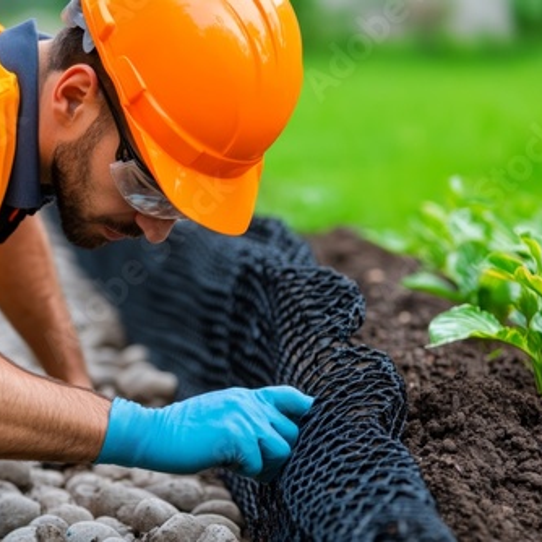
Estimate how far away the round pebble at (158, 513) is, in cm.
284.4
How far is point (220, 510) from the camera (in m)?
2.928
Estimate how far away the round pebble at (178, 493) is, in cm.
309.8
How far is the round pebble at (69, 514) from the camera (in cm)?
296.3
